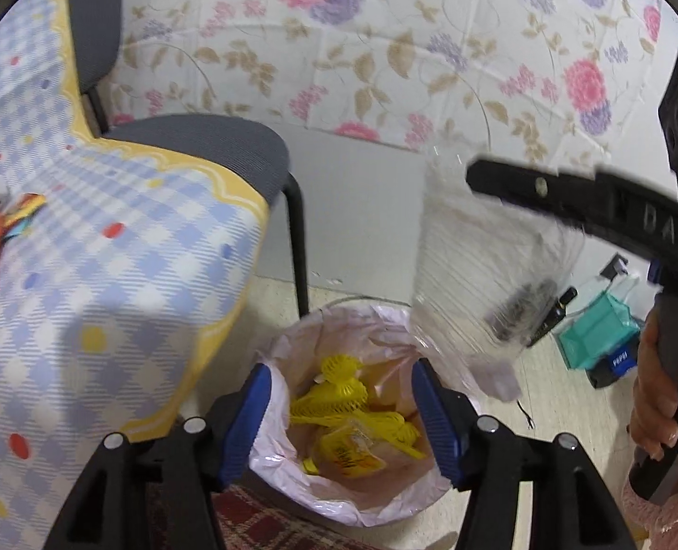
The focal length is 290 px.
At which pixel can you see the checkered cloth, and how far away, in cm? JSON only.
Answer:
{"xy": [104, 286], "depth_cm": 12.2}

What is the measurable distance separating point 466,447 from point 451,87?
0.489m

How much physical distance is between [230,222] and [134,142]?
0.205 m

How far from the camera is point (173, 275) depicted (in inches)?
5.79

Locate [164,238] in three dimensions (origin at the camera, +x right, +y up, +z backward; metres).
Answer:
(-0.105, 0.024, -0.153)

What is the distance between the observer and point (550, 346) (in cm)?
76.6

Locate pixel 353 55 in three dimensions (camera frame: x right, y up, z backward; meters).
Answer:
(0.021, 0.341, -0.358)

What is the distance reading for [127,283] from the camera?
0.129 m

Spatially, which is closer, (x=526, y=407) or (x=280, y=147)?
(x=280, y=147)

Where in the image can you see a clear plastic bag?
(475,286)

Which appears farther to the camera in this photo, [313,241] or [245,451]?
[313,241]

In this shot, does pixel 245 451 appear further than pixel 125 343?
No

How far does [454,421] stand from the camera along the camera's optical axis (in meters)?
0.074

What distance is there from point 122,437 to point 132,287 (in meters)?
0.096

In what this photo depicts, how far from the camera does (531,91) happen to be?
1.113 ft

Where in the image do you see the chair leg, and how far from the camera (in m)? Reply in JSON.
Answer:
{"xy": [296, 243], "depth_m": 0.339}

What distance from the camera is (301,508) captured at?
22.1cm

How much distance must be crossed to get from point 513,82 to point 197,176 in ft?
1.588

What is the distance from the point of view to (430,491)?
0.236 meters

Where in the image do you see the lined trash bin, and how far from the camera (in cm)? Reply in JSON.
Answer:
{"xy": [342, 504], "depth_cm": 21.4}

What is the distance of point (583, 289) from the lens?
635 mm
